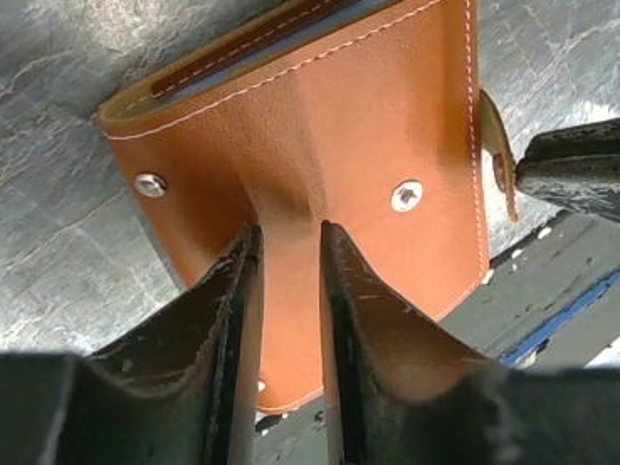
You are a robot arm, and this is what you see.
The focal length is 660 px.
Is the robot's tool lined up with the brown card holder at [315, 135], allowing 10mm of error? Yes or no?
No
